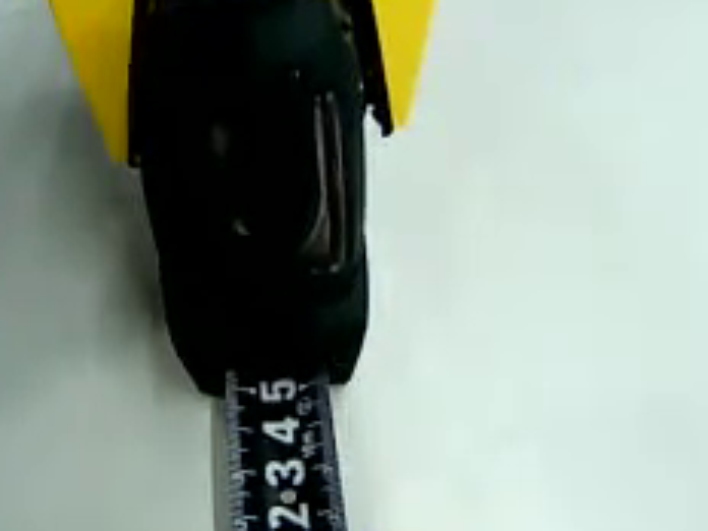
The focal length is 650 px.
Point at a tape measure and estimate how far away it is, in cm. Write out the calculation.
Pixel: (288, 502)
Edges: (231, 502), (341, 497)
Span in the image = √((341 - 231)² + (502 - 497)²) = 110 px
Actual span ≈ 2.2 cm
Distance = focal length · actual span / span in the image = 650 · 2.2 / 110 = 13.0 cm
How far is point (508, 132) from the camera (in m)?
0.21
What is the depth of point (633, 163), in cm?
19.9
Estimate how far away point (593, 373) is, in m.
0.15
